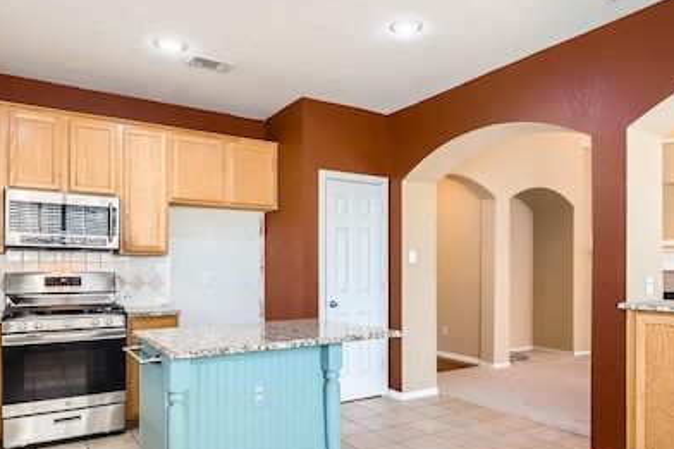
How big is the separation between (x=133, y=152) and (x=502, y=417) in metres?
3.83

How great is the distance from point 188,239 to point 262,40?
210 centimetres

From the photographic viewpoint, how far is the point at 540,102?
11.7 feet

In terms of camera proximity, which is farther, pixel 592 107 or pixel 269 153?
pixel 269 153

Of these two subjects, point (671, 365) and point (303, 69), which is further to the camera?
point (303, 69)

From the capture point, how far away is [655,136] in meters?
3.15

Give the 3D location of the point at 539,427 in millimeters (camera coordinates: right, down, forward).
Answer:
(1632, 1635, 3814)

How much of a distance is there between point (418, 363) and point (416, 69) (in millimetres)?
2688

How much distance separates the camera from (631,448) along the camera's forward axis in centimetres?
281

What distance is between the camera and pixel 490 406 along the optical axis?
4424 mm

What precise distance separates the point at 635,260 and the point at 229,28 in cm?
294

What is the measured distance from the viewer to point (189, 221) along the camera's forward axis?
4.88m

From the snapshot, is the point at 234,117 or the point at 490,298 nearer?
the point at 234,117

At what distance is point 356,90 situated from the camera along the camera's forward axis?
446 cm

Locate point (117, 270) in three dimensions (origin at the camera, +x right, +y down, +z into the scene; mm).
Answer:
(-1901, 423, 4505)

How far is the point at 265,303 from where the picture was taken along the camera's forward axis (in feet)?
16.8

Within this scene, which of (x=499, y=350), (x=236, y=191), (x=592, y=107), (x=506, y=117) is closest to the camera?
(x=592, y=107)

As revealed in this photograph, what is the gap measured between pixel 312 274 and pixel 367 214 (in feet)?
2.79

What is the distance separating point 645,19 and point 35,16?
3.64 m

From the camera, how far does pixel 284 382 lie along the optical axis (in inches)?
98.8

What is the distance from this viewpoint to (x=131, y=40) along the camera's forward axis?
361 cm

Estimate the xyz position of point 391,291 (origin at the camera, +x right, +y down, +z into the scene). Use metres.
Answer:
(0.54, 0.67, 4.87)

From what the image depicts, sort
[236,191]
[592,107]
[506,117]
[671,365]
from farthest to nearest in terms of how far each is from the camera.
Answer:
[236,191] > [506,117] > [592,107] > [671,365]
